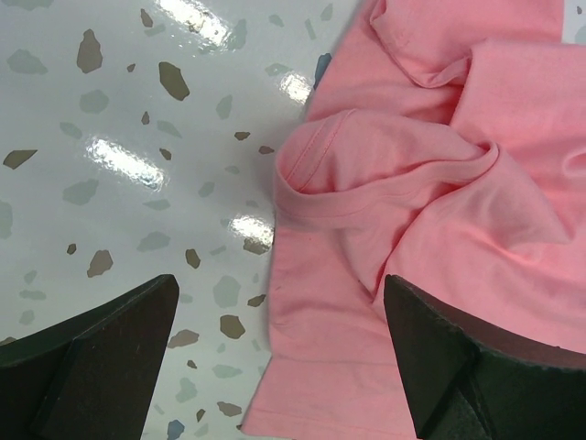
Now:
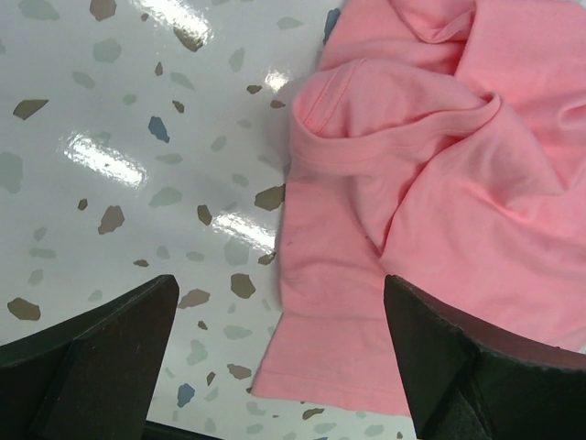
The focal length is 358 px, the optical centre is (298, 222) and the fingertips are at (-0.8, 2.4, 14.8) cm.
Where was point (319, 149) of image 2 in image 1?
[303, 204]
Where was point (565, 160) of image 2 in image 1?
[570, 207]
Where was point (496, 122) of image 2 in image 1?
[494, 172]
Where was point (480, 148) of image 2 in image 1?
[477, 197]
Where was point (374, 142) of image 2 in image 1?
[363, 194]
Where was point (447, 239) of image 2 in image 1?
[444, 283]
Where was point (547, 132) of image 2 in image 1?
[550, 179]
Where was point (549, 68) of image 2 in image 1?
[555, 111]
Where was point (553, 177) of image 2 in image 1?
[557, 225]
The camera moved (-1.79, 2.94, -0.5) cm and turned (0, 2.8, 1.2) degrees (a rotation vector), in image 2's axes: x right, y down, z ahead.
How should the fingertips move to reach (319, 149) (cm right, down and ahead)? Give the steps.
Same point in image 1: (303, 204)
Lens distortion: small
Corrected for the turn = (303, 204) rotated by (0, -2.8, -1.2) degrees = (285, 204)
Disparity in y = 204 - 149 = 55 px
Pixels from centre = 204 - 222 = -18 px
Depth = (focal length * move down - pixels from centre * move ahead) / disparity = (358 * 2.94 - (-18) * (-0.5)) / 55 = (1052.52 - 9) / 55 = 1043.52 / 55 = 19.0 cm
Right of the camera = (x - centre x) * depth / focal length = (319 - 298) * 19.0 / 358 = 1.1 cm
Down from the camera = (y - centre y) * depth / focal length = (149 - 222) * 19.0 / 358 = -3.9 cm
From the fingertips = (right, down, depth) - fingertips = (1.1, -3.9, 19.0) - (-0.8, 2.4, 14.8) = (1.9, -6.3, 4.2) cm
Would the fingertips close on that exact spot? no
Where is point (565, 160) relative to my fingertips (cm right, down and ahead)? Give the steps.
Same point in image 1: (570, 207)
Lens distortion: small
Corrected for the turn = (570, 207) rotated by (0, -2.8, -1.2) degrees = (543, 202)
Disparity in y = 202 - 160 = 42 px
Pixels from centre = 202 - 222 = -20 px
Depth = (focal length * move down - pixels from centre * move ahead) / disparity = (358 * 2.94 - (-20) * (-0.5)) / 42 = (1052.52 - 10) / 42 = 1042.52 / 42 = 24.8 cm
Right of the camera ≈ 18.7 cm
Down from the camera ≈ -4.4 cm
From the fingertips = (right, down, depth) - fingertips = (18.7, -4.4, 24.8) - (-0.8, 2.4, 14.8) = (19.5, -6.8, 10.0) cm
Would the fingertips close on that exact spot? no
